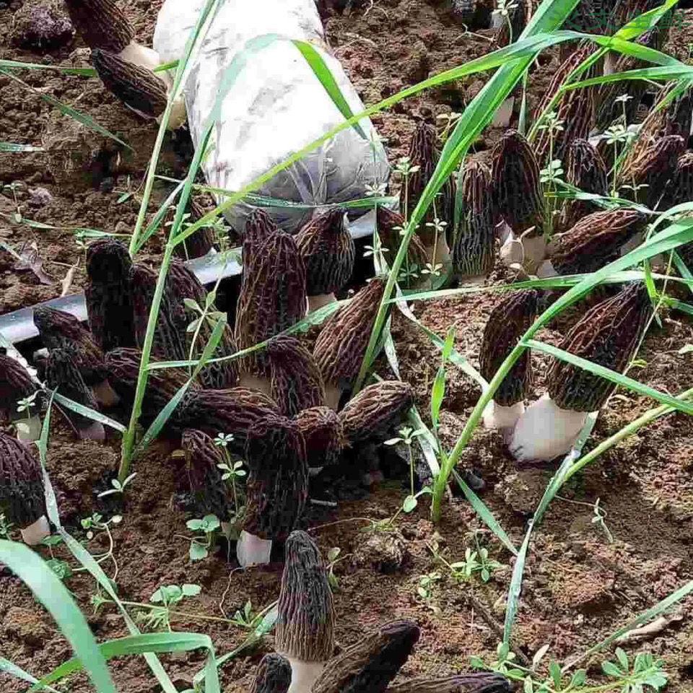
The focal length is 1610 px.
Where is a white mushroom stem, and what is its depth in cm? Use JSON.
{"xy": [546, 431], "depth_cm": 77.7}
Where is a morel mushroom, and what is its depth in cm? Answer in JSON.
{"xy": [578, 384], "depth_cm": 75.2}
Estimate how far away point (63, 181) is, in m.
0.967
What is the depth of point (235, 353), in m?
0.785
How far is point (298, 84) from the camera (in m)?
0.926
